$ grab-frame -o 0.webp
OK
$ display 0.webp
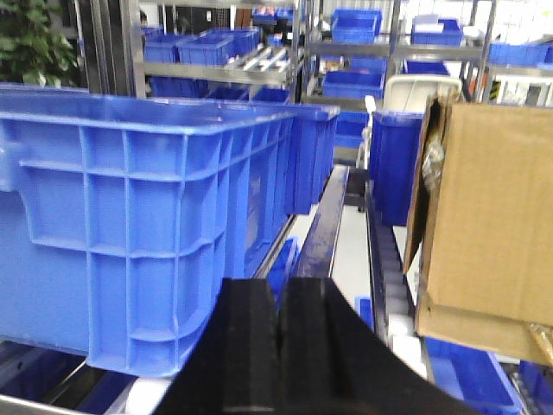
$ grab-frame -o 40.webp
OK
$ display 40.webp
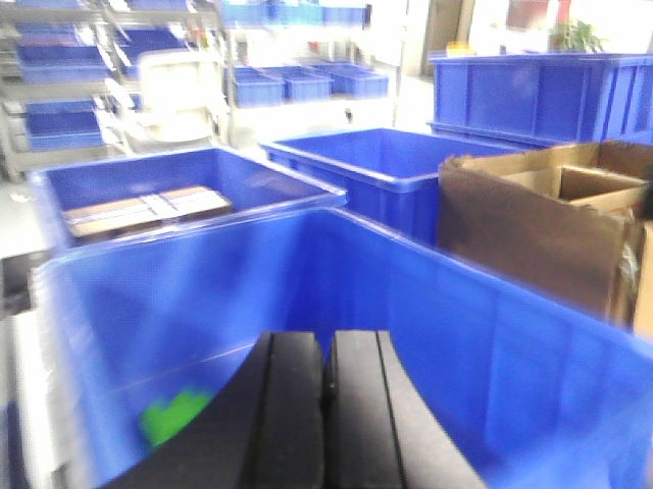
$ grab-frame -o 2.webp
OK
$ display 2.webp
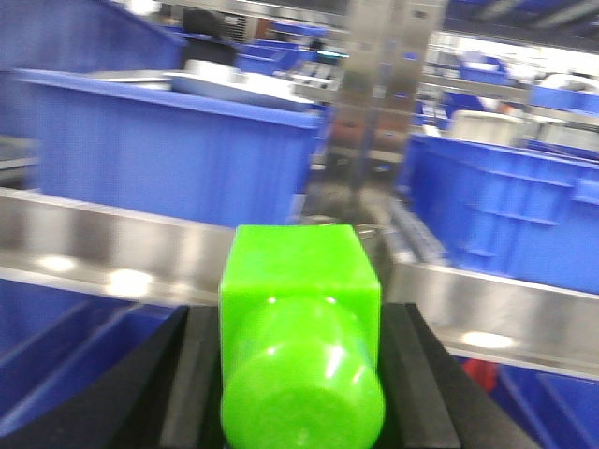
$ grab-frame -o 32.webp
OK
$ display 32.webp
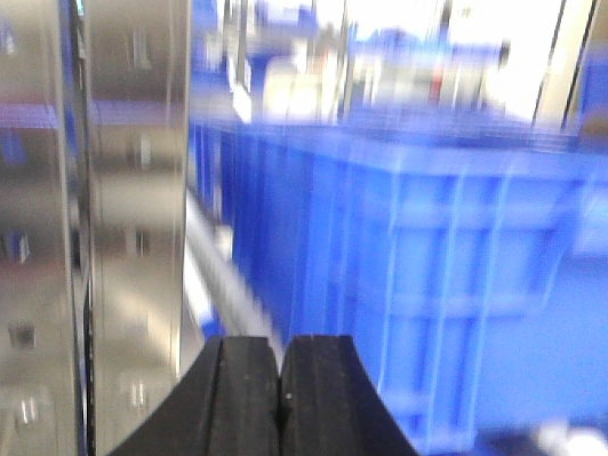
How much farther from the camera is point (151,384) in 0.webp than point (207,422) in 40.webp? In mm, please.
201
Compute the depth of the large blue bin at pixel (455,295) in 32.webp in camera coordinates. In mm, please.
316
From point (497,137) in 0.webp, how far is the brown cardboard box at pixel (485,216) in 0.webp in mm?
58
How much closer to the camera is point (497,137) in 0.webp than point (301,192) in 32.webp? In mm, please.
120
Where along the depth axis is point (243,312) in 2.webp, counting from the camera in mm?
93
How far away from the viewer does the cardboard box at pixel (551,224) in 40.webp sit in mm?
562
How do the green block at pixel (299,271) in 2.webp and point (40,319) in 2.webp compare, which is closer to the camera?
green block at pixel (299,271) in 2.webp
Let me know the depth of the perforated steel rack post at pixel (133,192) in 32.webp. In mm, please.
279
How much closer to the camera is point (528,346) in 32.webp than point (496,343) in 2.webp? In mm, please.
199
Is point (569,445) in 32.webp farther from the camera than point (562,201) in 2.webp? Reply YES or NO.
NO
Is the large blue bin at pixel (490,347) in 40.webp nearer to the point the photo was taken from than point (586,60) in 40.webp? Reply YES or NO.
YES
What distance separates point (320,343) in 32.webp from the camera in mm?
103
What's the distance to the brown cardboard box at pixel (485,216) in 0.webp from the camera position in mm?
318
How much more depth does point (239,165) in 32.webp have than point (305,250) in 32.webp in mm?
192
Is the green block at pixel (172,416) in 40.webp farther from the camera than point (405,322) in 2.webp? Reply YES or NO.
YES
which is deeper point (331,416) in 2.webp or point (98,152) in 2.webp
point (98,152) in 2.webp
